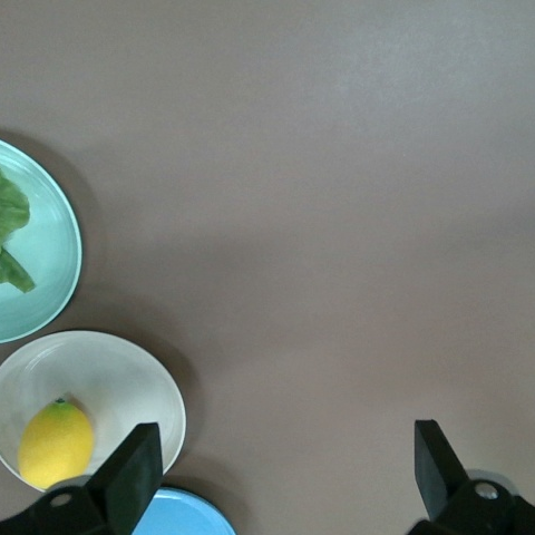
[request] Does the lemon come before or after the image centre in a left-to-right scan?
[reply] before
[request] If the right side of the image is trimmed away right up to the gripper, is the lemon removed?
[reply] no
[request] Should the operator aim the camera further right or left to push the plate at 112,378 out of the frame sooner?
[reply] right
[request] Turn this picture through a half turn: is the plate at 112,378 then on the right or left of it?
[reply] right
